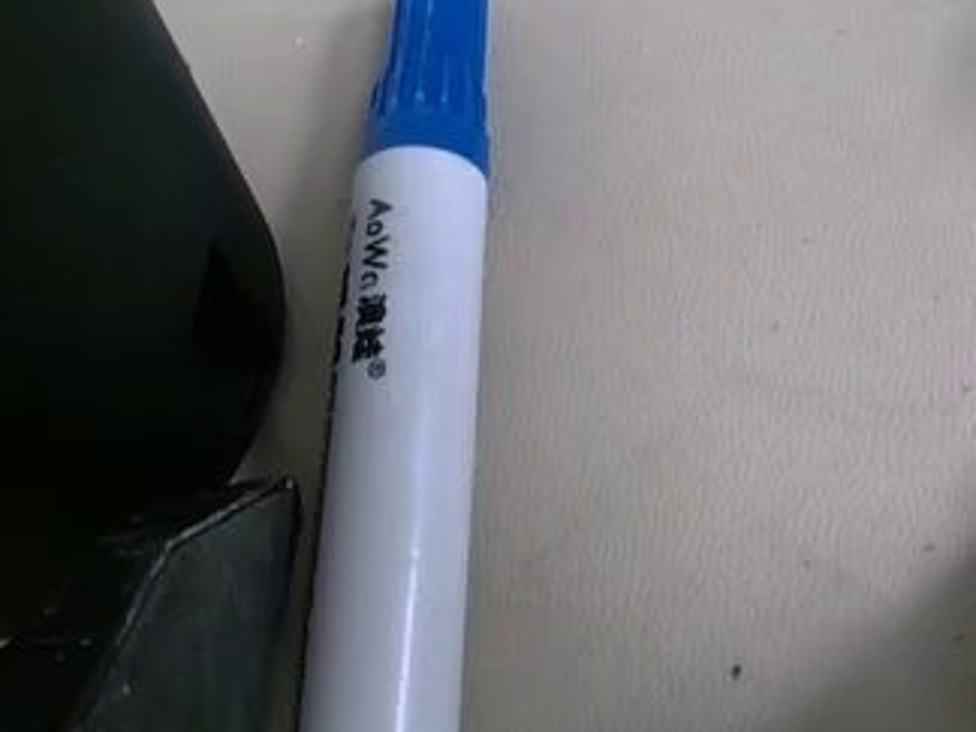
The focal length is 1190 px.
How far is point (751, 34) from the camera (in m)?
0.13
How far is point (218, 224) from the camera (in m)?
0.10
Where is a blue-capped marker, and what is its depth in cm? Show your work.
Location: (393, 519)
Endpoints: (325, 459), (475, 476)
Size in pixels = sqrt((475 - 325)**2 + (476 - 459)**2) = 151 px
Real size ~ 1.2 cm
Distance from the camera = focal length * real size / size in pixels = 1190 * 1.2 / 151 = 9.5 cm
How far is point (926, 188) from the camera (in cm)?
11.8
